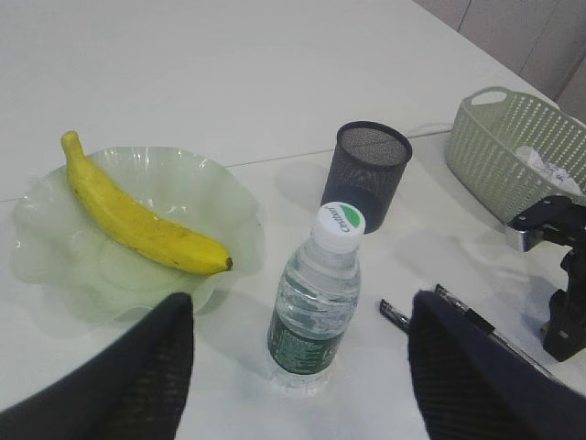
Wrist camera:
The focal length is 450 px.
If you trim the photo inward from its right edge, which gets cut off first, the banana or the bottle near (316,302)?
the bottle
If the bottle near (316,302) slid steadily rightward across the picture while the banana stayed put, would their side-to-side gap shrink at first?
no
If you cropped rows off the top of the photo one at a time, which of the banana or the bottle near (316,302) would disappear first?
the banana
